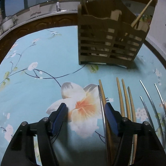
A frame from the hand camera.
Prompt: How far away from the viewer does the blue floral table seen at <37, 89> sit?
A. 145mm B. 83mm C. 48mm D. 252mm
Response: A. 145mm

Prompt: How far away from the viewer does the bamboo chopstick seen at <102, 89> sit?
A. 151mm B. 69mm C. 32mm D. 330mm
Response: A. 151mm

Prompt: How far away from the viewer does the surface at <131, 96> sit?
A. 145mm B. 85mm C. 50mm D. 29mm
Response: A. 145mm

